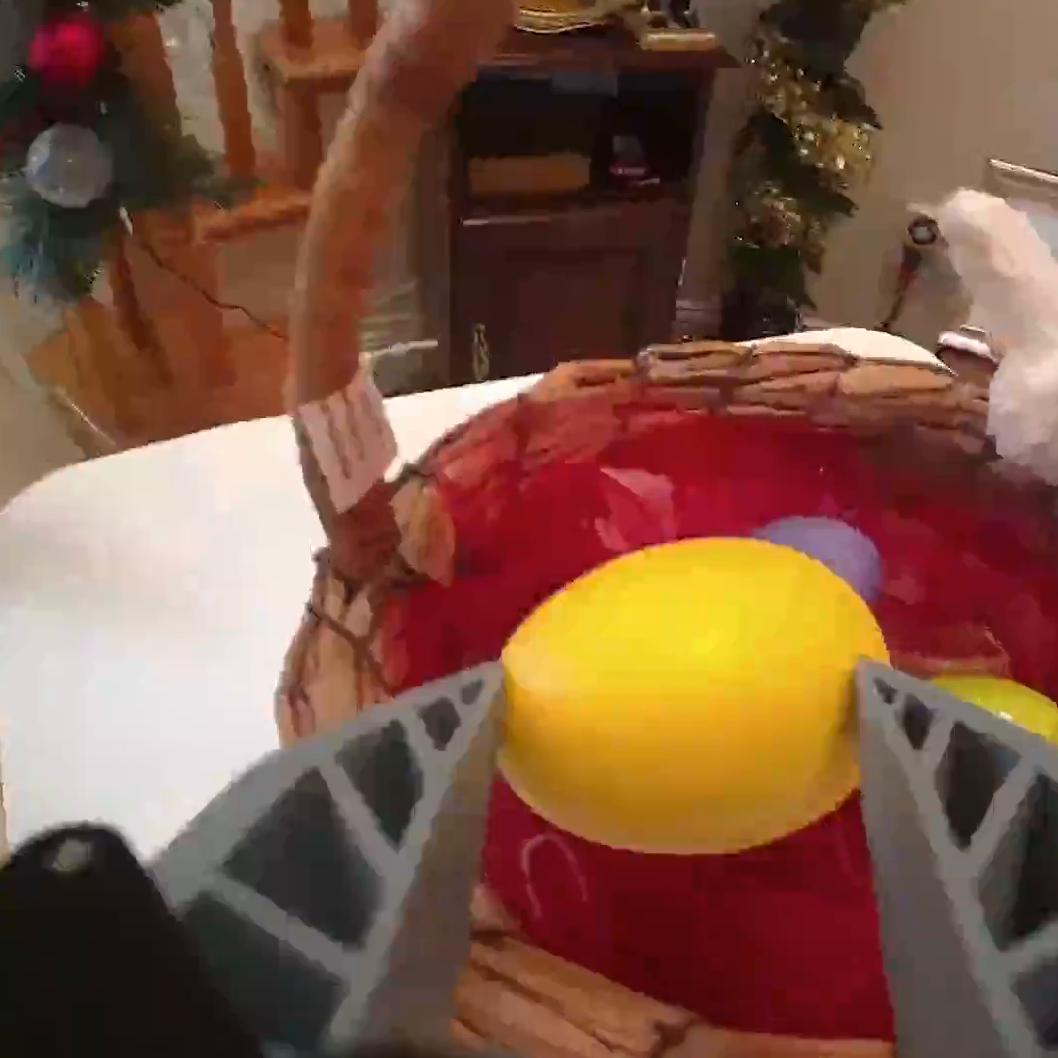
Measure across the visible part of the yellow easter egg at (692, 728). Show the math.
Real span ≈ 4.3 cm
Opposite edges: (690, 853), (696, 539)
Span in pixels = √((696 - 690)² + (853 - 539)²) = 314 px
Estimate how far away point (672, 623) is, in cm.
12.3
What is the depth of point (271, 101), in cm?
129.0
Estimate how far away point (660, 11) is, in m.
1.075
